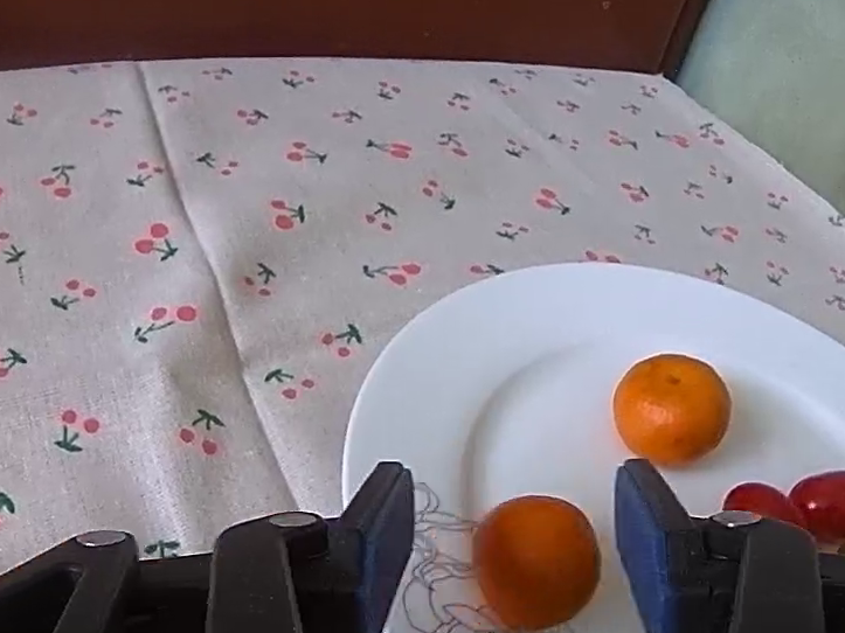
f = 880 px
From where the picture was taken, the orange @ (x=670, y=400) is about 23.0 centimeters away.
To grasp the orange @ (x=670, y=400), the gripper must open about 3.3 centimeters.
